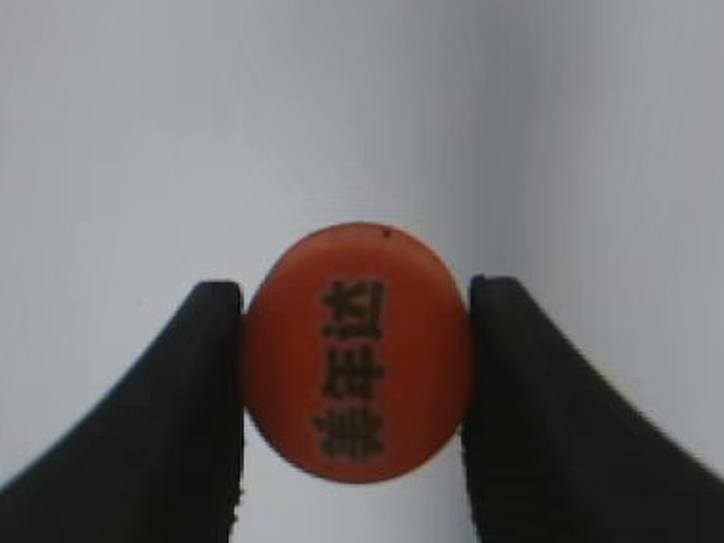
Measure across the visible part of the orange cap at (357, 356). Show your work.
True size ≈ 3.1 cm
Endpoints: (357, 223), (357, 482)
Size in pixels = 482 − 223 = 259 px
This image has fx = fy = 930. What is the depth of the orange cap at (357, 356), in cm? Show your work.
Depth = focal length × true size ÷ size in pixels = 930 × 3.1 ÷ 259 = 11.1 cm
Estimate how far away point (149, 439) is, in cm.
8.2
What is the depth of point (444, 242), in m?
0.32
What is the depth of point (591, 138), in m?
0.32
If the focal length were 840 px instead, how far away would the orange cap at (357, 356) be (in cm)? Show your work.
Depth = focal length × true size ÷ size in pixels = 840 × 3.1 ÷ 259 = 10.1 cm
